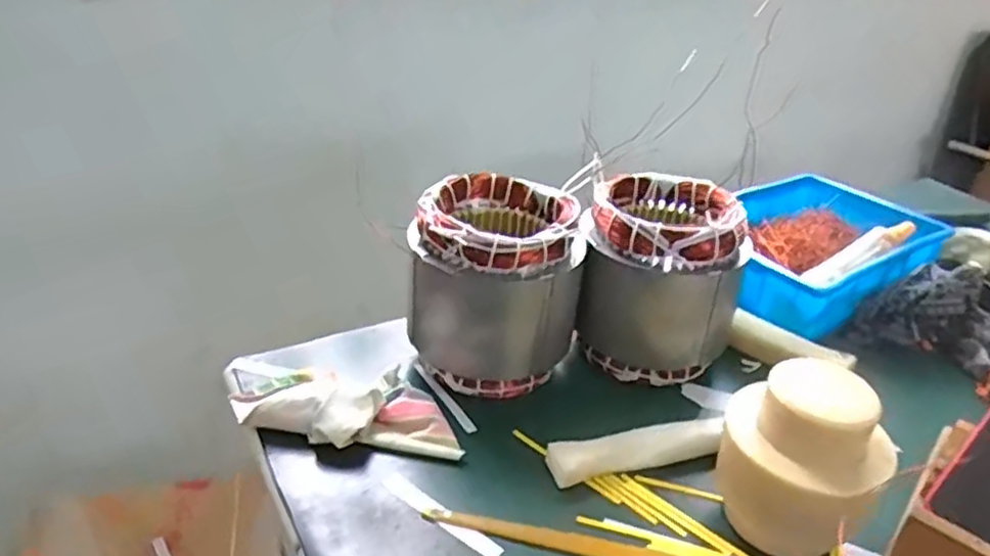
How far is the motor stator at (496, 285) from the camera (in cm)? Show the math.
Edge pixels: (496, 173), (496, 399)
Physical size ≈ 20.8 cm
Size in pixels = 399 - 173 = 226 px
Focal length ≈ 720 px
Distance = focal length × physical size / size in pixels = 720 × 20.8 / 226 = 66.3 cm
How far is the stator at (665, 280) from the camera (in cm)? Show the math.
Edge pixels: (658, 172), (658, 386)
Physical size ≈ 20.7 cm
Size in pixels = 386 - 172 = 214 px
Distance = focal length × physical size / size in pixels = 720 × 20.7 / 214 = 69.6 cm
